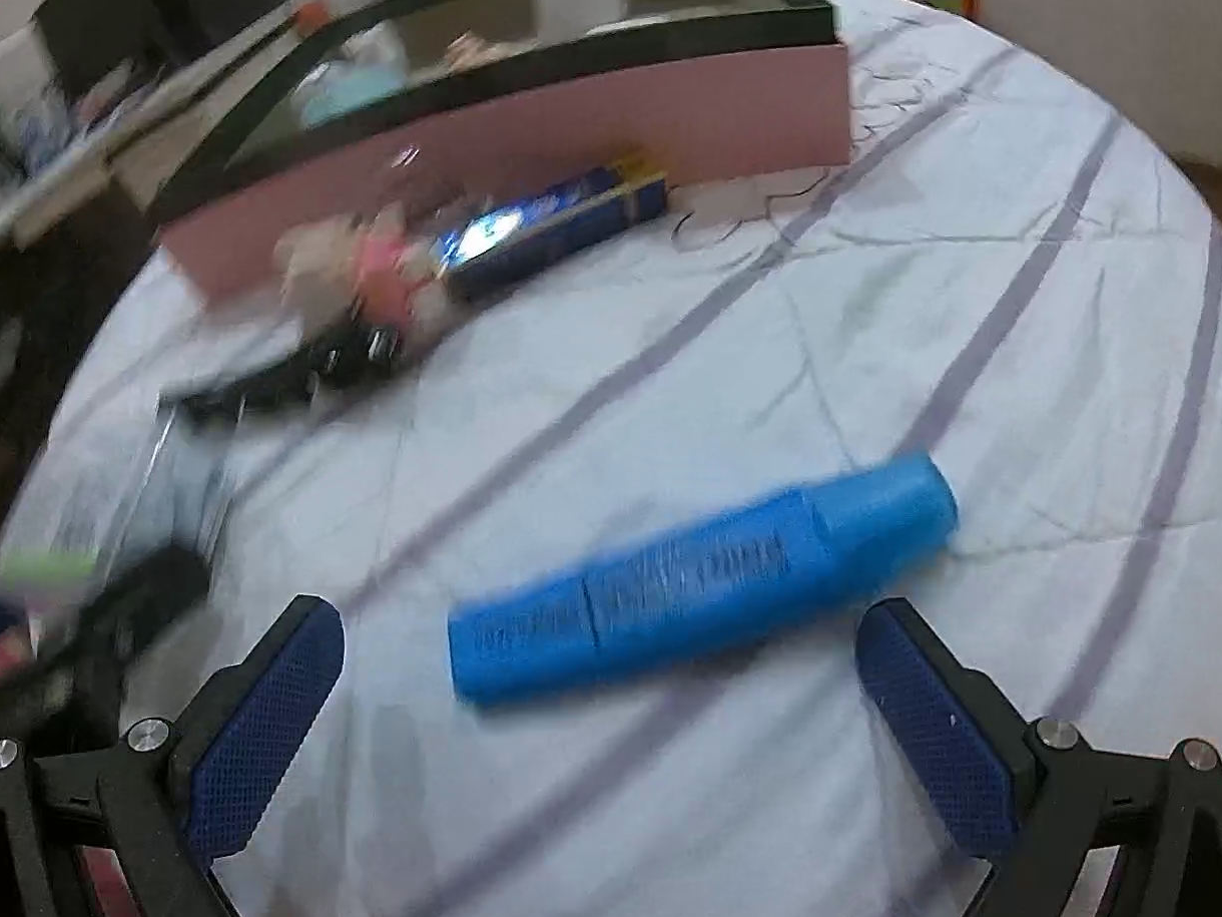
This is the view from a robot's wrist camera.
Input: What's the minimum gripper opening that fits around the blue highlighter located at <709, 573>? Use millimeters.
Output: About 25mm.
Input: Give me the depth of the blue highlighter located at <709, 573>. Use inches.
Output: About 4.3in.
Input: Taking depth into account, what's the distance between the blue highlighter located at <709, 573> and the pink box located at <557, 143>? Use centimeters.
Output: About 15.2cm.
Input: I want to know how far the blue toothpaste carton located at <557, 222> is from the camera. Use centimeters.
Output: About 18.4cm.
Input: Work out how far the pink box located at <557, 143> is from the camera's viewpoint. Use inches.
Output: About 7.6in.
